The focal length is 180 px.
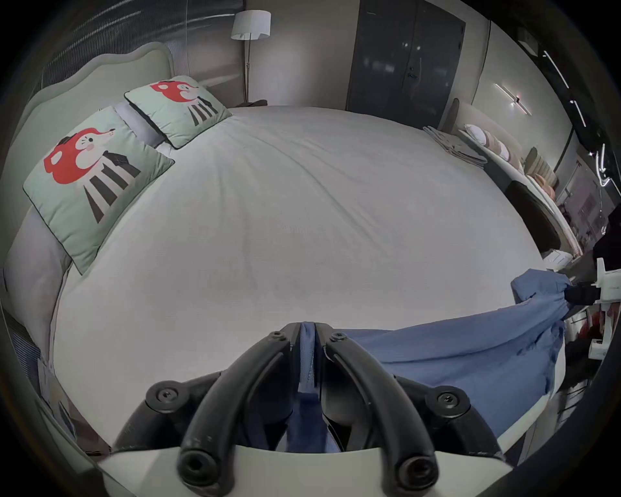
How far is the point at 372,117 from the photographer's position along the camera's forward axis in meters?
0.821

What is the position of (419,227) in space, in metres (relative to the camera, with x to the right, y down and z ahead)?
(0.214, -0.040, 0.320)

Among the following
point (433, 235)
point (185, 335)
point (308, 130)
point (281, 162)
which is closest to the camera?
point (185, 335)

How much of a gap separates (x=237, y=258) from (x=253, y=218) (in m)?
0.081

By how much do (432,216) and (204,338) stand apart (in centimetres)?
46.7

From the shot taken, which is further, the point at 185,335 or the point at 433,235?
the point at 433,235

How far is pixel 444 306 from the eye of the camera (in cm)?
22.7

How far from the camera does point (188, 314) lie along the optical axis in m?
0.202

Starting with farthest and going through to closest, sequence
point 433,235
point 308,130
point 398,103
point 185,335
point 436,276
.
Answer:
1. point 398,103
2. point 308,130
3. point 433,235
4. point 436,276
5. point 185,335

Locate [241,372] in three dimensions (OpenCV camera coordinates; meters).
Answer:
(-0.028, 0.050, 0.059)

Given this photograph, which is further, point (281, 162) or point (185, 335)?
point (281, 162)

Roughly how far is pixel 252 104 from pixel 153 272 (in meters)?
1.676

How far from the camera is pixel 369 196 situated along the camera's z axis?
0.361 m

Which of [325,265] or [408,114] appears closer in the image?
[325,265]

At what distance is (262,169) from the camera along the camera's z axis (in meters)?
0.398

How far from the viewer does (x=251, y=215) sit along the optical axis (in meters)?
0.308

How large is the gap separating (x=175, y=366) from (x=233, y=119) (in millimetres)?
939

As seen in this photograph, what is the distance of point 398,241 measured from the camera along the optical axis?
295mm

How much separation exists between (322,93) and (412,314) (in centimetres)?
265.6

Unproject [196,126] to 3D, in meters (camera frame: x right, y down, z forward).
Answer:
(-0.461, -0.489, 0.536)

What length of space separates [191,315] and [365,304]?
0.233m

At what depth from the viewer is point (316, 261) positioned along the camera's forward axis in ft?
0.863

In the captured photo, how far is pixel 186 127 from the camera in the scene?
500mm
